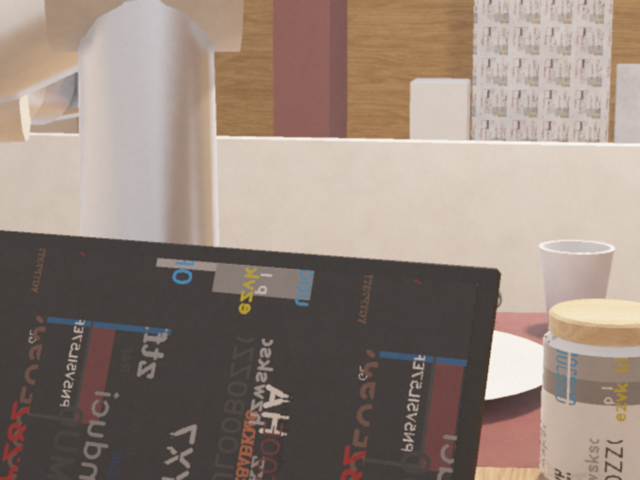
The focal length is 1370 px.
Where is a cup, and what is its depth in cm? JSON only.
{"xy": [575, 271], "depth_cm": 128.7}
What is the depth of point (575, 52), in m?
3.475
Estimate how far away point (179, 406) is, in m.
0.694
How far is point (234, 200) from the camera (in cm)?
167.8
